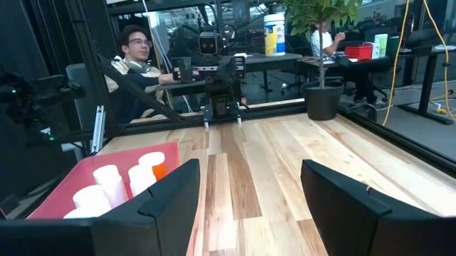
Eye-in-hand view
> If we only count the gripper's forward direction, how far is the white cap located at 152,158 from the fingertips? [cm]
27.5
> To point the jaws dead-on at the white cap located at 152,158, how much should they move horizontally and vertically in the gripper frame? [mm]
left 156 / down 143
